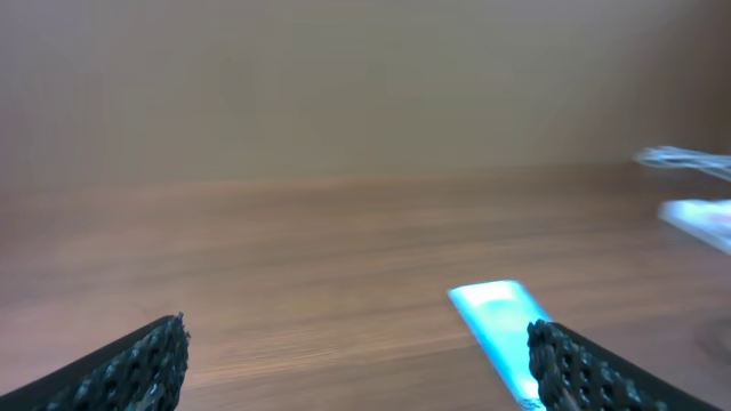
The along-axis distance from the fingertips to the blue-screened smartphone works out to 20.9 cm.
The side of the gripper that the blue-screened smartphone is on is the right.
